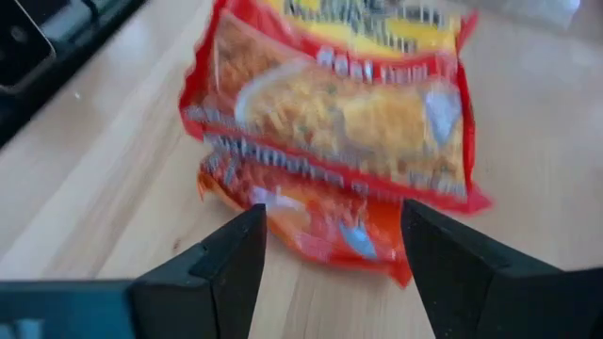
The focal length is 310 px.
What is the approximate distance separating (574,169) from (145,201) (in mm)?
270

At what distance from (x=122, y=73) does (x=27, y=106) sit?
0.057 meters

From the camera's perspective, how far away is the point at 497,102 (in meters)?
0.231

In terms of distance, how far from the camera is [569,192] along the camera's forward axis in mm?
193

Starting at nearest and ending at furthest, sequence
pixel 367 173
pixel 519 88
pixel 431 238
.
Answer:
pixel 431 238 → pixel 367 173 → pixel 519 88

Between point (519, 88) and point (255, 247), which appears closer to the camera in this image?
point (255, 247)

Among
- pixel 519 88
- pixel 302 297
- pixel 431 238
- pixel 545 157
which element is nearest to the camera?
pixel 431 238

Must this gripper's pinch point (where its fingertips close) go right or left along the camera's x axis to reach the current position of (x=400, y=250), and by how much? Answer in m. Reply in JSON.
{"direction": "right", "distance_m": 0.035}

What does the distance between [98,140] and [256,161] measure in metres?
0.110

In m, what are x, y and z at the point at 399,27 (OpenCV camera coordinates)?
(0.049, -0.070, 0.151)

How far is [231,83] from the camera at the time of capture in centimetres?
12.7

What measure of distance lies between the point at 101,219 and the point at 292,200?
102mm

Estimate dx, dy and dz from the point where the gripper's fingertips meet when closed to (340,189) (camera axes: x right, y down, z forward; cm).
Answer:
(0.8, -0.9, 3.1)

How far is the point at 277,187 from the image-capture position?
0.141 meters

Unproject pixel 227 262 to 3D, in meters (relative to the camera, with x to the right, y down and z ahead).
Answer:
(-0.015, 0.020, 0.065)

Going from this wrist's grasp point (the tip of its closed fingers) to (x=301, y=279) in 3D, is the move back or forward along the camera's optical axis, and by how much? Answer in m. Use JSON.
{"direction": "forward", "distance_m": 0.043}

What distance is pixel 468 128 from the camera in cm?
13.7

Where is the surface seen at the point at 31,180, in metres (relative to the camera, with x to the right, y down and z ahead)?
(-0.146, 0.006, 0.165)

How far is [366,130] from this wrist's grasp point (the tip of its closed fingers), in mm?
38

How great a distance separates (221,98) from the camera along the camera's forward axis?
0.127 meters

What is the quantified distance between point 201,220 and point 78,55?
15.5cm

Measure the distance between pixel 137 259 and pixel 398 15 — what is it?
17.9cm

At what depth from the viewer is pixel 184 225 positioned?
16.0 centimetres

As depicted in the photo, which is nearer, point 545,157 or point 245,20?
point 245,20

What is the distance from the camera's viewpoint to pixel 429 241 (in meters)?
0.084

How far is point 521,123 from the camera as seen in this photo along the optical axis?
0.221 m

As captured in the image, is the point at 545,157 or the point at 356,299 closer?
the point at 356,299
